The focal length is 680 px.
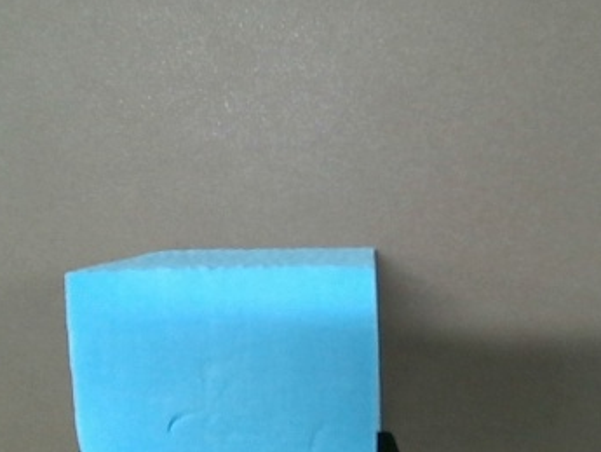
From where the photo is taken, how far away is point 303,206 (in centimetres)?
18.4

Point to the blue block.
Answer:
(222, 393)

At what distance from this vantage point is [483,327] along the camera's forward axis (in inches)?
7.03

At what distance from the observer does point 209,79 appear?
18.7 centimetres

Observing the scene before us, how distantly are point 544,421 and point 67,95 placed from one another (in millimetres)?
159

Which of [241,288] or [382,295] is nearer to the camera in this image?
[241,288]

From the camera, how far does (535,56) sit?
6.94 inches

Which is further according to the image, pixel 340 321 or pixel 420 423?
pixel 420 423

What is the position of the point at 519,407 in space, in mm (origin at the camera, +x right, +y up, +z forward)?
(58, -48, 178)

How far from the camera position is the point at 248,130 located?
186 mm

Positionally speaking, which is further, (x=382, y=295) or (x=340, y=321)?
(x=382, y=295)

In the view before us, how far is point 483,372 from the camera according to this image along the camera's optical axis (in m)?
0.179

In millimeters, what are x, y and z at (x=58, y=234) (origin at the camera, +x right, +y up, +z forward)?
(-70, -2, 193)

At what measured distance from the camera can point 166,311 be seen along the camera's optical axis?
0.125m

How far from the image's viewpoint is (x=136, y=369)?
0.414ft

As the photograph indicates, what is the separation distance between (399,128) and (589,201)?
53 millimetres

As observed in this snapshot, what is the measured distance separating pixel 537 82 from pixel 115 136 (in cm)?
11.6

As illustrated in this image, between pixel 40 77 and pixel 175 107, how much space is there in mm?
41
